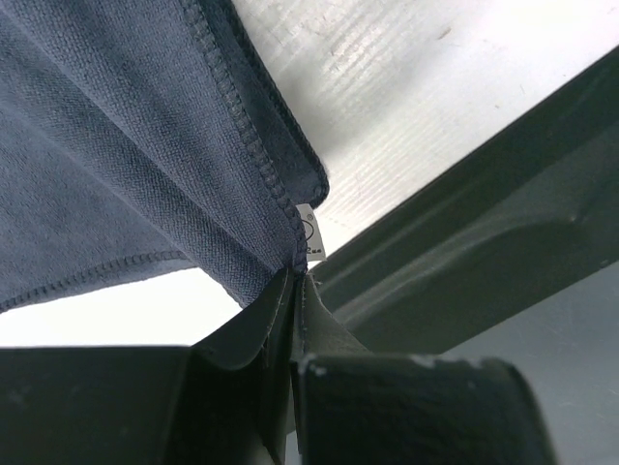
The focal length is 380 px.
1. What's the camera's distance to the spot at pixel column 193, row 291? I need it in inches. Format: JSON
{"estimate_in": 9.3}
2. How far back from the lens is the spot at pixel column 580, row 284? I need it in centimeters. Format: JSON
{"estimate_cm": 24.9}
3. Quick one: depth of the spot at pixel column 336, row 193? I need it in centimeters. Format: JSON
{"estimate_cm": 19.8}
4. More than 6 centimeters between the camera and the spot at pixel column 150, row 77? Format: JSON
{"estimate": true}
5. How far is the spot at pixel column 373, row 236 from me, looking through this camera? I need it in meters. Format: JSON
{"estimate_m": 0.217}
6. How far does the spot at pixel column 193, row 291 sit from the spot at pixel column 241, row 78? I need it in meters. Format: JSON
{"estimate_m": 0.133}
